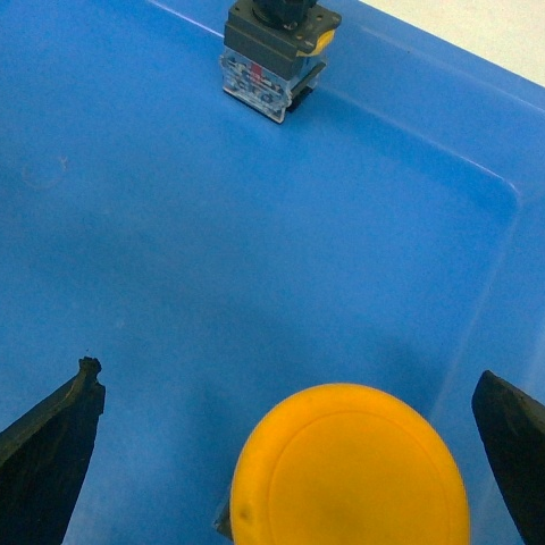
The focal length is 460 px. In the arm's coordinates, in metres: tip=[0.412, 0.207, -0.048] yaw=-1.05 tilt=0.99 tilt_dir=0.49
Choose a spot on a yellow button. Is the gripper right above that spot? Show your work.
Yellow button: at (349, 468)
Going straight down, the gripper lands at: (267, 423)
Gap right in the picture ≈ 0.008 m
Gap up in the picture ≈ -0.018 m
Picture right, in the arm's axes = (cos(yaw), sin(yaw)) = (cos(-1.05), sin(-1.05)) = (0.498, -0.867)
Picture up, in the arm's axes = (-sin(yaw), cos(yaw)) = (0.867, 0.498)
Move = gap right × picture right + gap up × picture up = 0.008 × (0.498, -0.867) + (-0.018) × (0.867, 0.498) = (-0.012, -0.016) m
Target = tip + move = (0.412, 0.207) + (-0.012, -0.016) = (0.400, 0.191) m
Distance to move = √((-0.012)² + (-0.016)²) = 0.02000 m
Lined up (within 0.02 m)? 0.02000 ≥ 0.02, so no
